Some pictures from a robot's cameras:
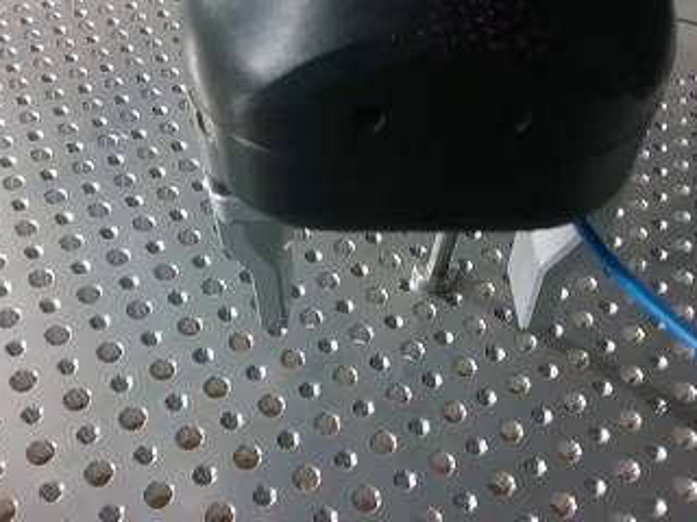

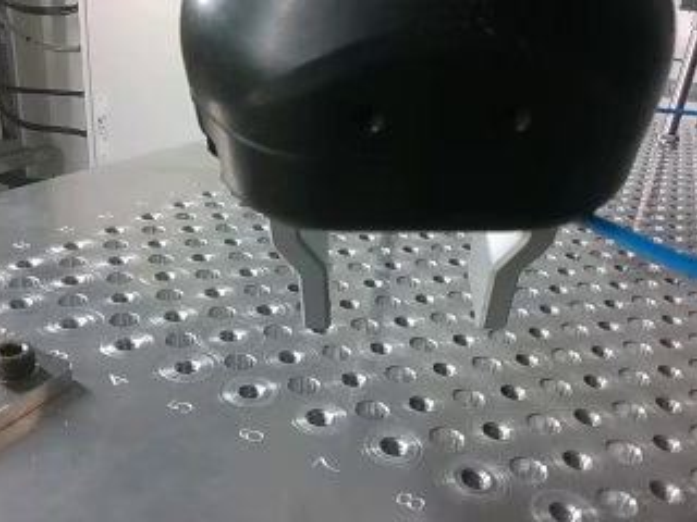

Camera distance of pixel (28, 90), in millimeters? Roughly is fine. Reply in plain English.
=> It's roughly 1891 millimetres from the lens.
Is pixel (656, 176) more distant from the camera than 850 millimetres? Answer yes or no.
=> no
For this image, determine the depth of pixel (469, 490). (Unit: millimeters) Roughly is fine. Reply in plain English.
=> It's 145 millimetres away.
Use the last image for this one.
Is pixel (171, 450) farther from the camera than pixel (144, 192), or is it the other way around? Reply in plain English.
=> That would be pixel (144, 192).
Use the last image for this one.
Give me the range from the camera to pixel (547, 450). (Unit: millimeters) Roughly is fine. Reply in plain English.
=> Looks like 161 millimetres.
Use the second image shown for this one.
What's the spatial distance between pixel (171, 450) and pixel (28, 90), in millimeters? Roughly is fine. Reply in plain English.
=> Around 2012 millimetres.
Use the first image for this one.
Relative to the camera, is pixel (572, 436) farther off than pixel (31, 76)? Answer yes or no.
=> no
